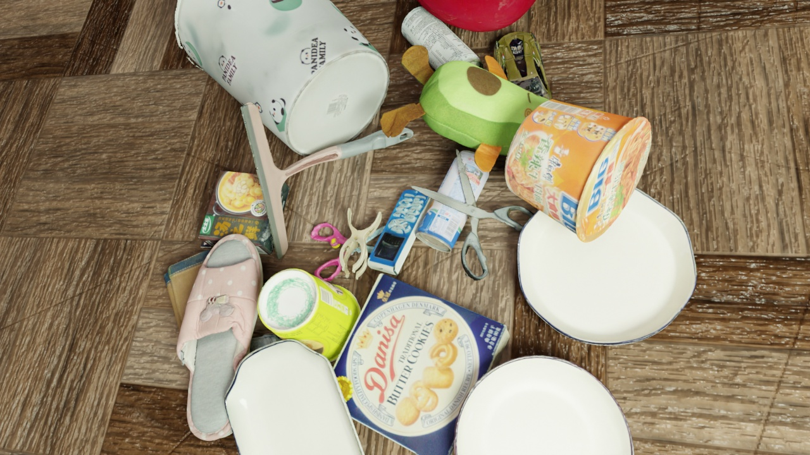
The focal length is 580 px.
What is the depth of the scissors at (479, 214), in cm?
75.5
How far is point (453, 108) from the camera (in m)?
0.72
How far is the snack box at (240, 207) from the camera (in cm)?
87.7
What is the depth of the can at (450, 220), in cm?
78.8
